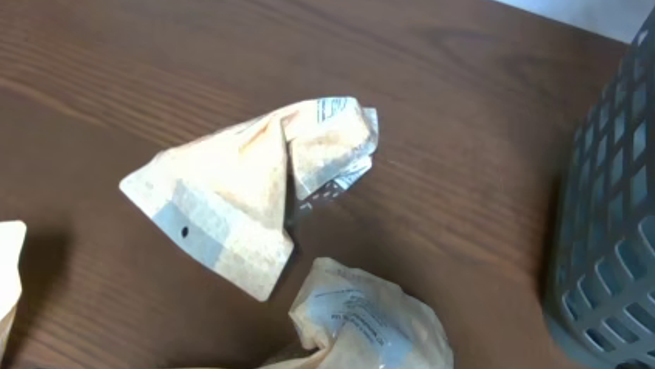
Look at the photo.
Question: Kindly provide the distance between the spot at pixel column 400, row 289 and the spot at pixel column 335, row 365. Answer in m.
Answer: The distance is about 0.086 m.

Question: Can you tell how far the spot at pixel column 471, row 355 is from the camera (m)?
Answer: Looks like 0.344 m.

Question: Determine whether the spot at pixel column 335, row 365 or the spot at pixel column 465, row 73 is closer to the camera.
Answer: That's the spot at pixel column 335, row 365.

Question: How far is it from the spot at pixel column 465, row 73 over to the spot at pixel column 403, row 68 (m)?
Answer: Just about 0.064 m.

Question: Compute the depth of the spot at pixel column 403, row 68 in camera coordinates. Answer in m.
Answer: 0.506 m from the camera.

